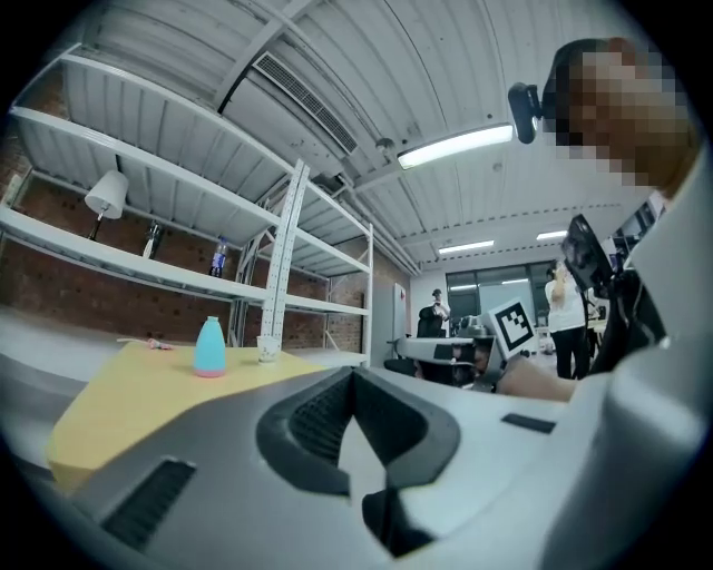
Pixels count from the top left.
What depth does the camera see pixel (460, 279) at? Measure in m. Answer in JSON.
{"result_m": 4.650}
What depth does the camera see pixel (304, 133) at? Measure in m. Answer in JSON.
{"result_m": 1.240}
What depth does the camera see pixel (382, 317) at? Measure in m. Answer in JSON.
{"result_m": 2.422}
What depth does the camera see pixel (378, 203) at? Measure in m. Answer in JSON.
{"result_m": 2.704}
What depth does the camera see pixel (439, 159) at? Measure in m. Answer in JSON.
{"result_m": 1.491}
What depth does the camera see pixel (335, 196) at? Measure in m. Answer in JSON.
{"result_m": 2.081}
